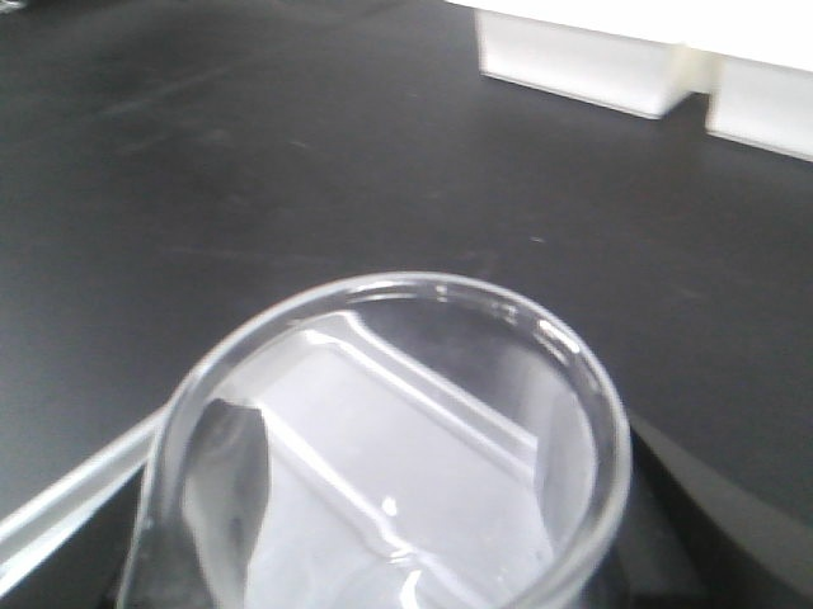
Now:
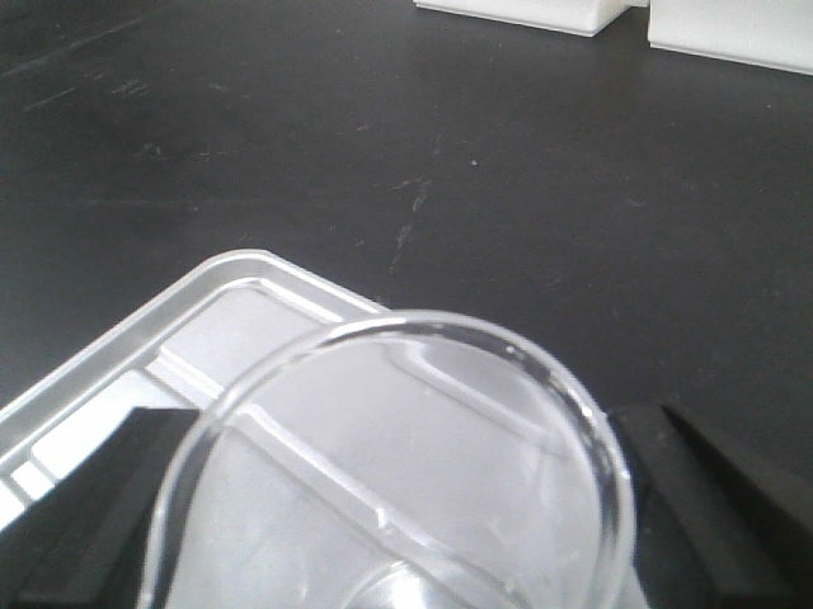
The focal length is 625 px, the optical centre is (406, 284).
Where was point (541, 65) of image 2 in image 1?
[604, 145]
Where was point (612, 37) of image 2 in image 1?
[674, 121]
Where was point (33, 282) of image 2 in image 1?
[131, 324]
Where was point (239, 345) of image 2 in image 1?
[320, 405]
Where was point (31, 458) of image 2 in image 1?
hidden
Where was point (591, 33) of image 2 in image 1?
[654, 116]
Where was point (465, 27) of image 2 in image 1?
[531, 100]
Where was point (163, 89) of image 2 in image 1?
[247, 142]
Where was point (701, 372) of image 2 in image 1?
[751, 473]
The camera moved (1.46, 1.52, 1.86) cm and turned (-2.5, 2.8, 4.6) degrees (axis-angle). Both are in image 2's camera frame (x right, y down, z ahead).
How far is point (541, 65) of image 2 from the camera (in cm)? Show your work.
Same point in image 1: (604, 145)
Lens distortion: small
Without the rotation = (604, 145) rotated by (2.5, -2.8, -4.6) degrees = (560, 104)
Parallax in y = 104 - 65 = 39 px
Pixels from centre = 104 - 284 = -180 px
Depth = (focal length · move down - pixels from centre · move ahead) / parallax = (625 · 1.52 - (-180) · 1.86) / 39 = (950 - (-334.8)) / 39 = 1284.8 / 39 = 32.9 cm
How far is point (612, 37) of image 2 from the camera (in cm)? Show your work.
Same point in image 1: (674, 121)
Lens distortion: small
Without the rotation = (674, 121) rotated by (2.5, -2.8, -4.6) degrees = (627, 75)
Parallax in y = 75 - 37 = 38 px
Pixels from centre = 75 - 284 = -209 px
Depth = (focal length · move down - pixels from centre · move ahead) / parallax = (625 · 1.52 - (-209) · 1.86) / 38 = (950 - (-388.74)) / 38 = 1338.74 / 38 = 35.2 cm
